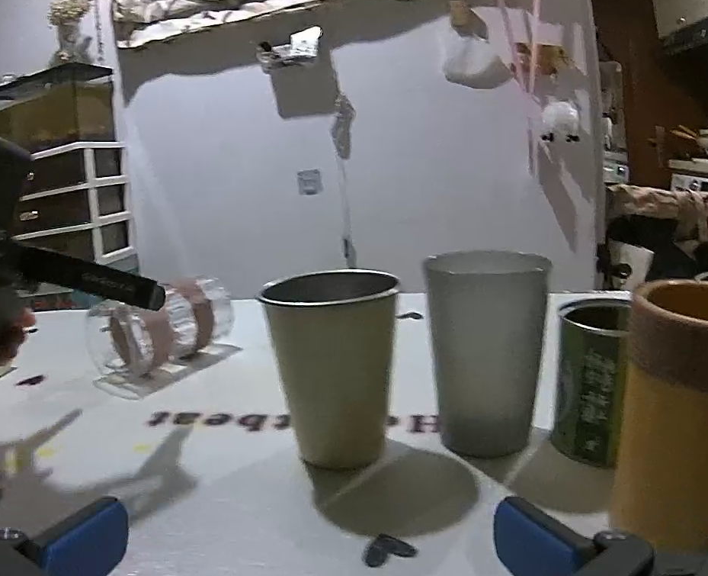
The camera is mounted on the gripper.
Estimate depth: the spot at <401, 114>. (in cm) The depth is 122.0 cm.
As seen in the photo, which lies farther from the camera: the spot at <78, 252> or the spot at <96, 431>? The spot at <78, 252>.
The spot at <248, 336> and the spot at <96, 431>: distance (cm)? Straight line: 22.5 cm.
